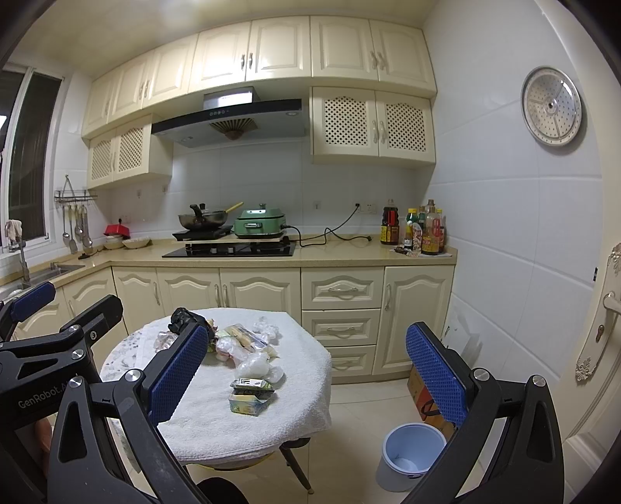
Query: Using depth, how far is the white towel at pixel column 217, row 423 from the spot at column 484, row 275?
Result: Roughly 1.051 m
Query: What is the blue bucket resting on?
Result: The tiled floor
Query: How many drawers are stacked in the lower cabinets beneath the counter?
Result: There are three drawers.
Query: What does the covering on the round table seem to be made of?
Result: White cloth
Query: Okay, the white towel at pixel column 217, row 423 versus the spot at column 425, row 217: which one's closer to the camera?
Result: The white towel at pixel column 217, row 423
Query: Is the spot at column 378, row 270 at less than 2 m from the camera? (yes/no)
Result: Yes
